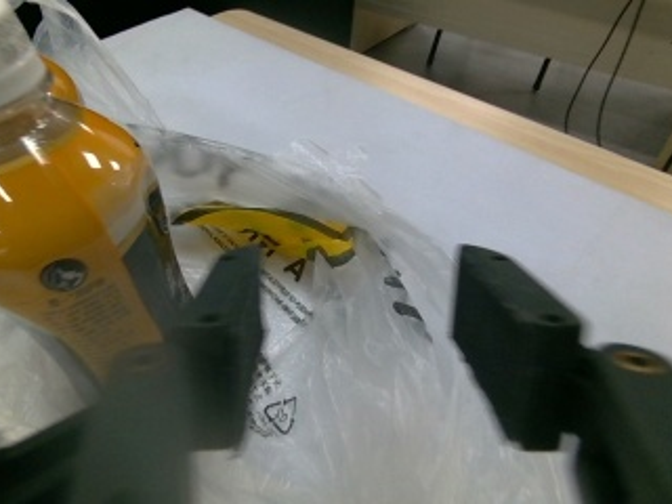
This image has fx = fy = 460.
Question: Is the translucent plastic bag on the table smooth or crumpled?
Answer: The plastic bag is crumpled.

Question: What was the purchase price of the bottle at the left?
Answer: The photo does not show its price.

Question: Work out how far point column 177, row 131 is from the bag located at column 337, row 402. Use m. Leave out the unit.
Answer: 0.251

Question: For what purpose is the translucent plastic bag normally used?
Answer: Carrying or holding items.

